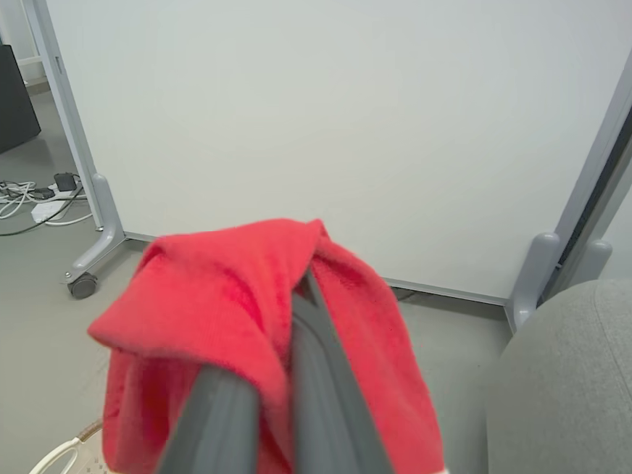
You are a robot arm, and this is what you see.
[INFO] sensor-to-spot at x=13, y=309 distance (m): 0.735
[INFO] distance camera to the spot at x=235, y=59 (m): 0.584
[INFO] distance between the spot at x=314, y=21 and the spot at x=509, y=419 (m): 0.581
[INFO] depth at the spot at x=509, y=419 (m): 0.405
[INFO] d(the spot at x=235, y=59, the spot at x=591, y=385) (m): 0.623
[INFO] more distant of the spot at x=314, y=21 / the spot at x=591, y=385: spot at x=314, y=21
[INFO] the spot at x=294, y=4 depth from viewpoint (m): 0.522
